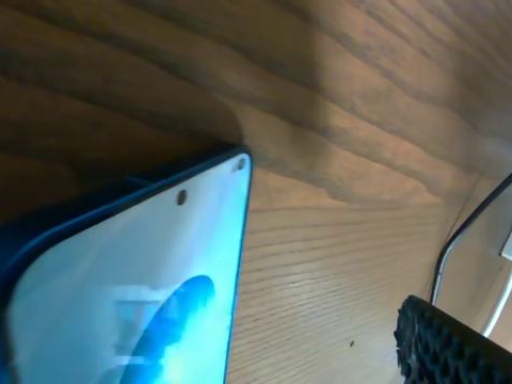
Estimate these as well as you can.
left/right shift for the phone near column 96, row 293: 1.3 inches to the left.
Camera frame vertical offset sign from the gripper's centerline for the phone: Up.
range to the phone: 3.0 inches.
